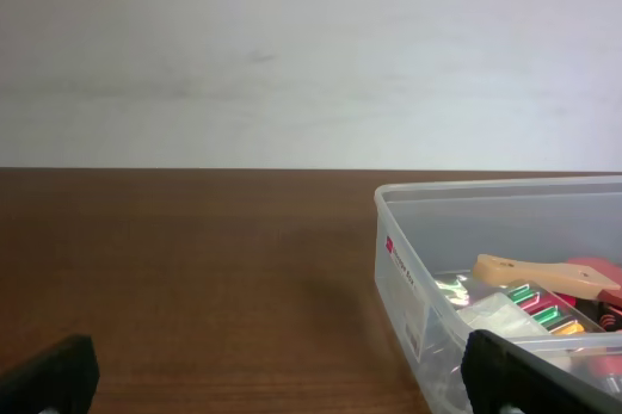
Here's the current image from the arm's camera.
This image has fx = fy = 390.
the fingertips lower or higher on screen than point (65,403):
Higher
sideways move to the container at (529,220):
Right: 24.0 centimetres
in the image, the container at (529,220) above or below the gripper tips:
Above
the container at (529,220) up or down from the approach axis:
Down
